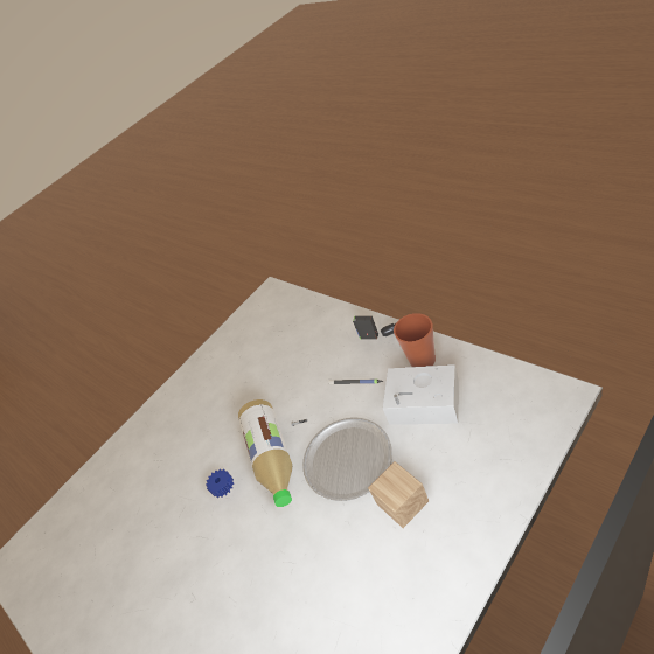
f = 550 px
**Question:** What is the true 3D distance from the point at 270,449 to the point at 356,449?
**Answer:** About 15.6 cm.

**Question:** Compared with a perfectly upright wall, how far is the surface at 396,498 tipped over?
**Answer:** About 89°.

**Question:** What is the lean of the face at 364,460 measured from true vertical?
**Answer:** About 90°.

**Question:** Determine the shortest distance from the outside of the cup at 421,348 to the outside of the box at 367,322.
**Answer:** About 8.7 cm.

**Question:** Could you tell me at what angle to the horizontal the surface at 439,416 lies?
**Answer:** About 90°.

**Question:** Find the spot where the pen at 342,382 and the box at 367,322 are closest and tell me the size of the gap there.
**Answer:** About 11.0 cm.

